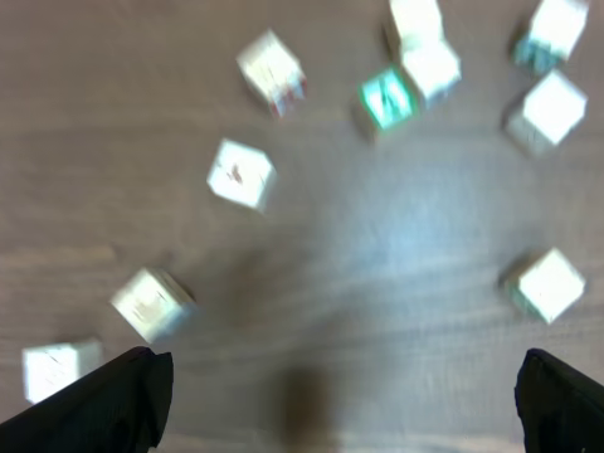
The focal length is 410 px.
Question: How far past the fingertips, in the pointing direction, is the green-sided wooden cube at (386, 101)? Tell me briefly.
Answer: The green-sided wooden cube at (386, 101): 19.0 cm.

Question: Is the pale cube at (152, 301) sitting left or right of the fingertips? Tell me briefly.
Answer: Confirmed: left.

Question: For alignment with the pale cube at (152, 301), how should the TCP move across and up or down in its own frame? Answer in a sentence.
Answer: Move the gripper 10.6 cm left and 7.6 cm down.

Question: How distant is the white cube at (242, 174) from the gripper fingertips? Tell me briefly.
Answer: Estimated at 17.8 cm.

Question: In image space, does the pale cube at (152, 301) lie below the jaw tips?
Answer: No.

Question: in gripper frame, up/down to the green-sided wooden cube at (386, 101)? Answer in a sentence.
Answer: Moving 3.1 cm up aligns it.

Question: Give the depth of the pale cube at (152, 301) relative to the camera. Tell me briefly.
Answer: Roughly 24.6 cm from the viewpoint.

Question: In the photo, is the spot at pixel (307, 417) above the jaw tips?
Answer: No.

